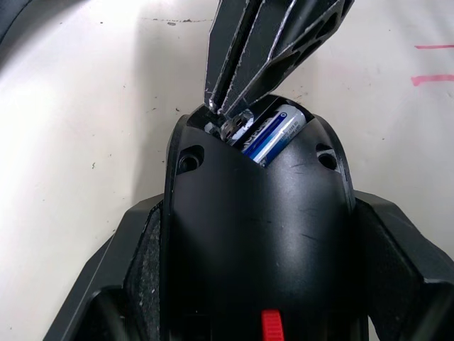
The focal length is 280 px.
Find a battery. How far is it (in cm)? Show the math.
Position in the image: (279, 128)
Edges: (262, 123), (286, 146)
Size in pixels = sqrt((286 - 262)^2 + (146 - 123)^2) = 33 px
Actual size ≈ 1.0 cm
Distance = focal length * actual size / size in pixels = 280 * 1.0 / 33 = 8.5 cm
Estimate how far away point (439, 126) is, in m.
0.122
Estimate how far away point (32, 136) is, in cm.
12.0
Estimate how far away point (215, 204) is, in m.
0.079
